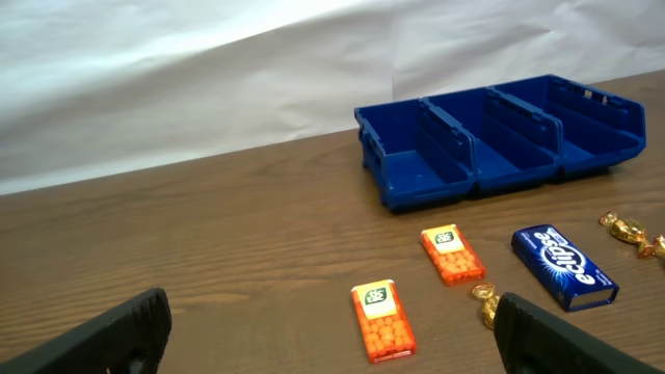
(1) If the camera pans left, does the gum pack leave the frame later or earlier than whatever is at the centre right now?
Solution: earlier
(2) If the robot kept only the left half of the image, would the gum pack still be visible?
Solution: no
